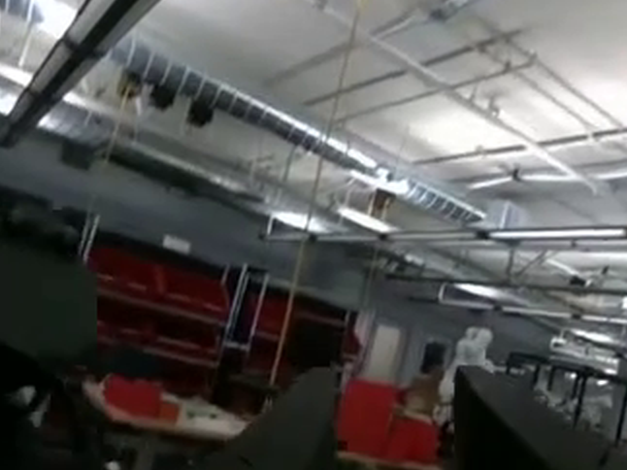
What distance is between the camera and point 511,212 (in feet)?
16.451

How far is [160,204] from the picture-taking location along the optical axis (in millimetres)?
5098

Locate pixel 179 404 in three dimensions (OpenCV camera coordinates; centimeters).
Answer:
(-54.7, 69.6, 253.6)

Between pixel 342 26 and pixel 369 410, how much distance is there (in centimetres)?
194.3

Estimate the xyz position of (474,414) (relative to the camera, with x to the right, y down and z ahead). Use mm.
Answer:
(24, 27, 90)

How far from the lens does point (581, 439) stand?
0.240 feet

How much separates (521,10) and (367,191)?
7.879 feet

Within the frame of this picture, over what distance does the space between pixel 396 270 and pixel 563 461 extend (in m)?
5.363

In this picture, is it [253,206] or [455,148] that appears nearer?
[455,148]

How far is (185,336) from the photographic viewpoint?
4.062 metres

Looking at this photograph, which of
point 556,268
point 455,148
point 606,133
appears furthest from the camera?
point 556,268

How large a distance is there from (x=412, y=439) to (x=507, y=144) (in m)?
2.149

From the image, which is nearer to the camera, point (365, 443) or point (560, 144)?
point (365, 443)

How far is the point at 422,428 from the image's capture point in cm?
301.9

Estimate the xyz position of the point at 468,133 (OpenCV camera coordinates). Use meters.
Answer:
(1.018, -0.661, 4.136)

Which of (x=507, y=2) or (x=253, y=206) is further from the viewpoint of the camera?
(x=253, y=206)

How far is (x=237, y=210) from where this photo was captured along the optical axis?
529.3cm

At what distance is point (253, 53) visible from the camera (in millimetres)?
3822

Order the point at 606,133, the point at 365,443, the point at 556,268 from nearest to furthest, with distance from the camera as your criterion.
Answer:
the point at 365,443 → the point at 606,133 → the point at 556,268

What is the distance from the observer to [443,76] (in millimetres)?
3557

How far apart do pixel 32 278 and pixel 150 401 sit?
2.311 meters

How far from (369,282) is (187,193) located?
5.531 feet

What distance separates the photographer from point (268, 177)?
523.0 centimetres
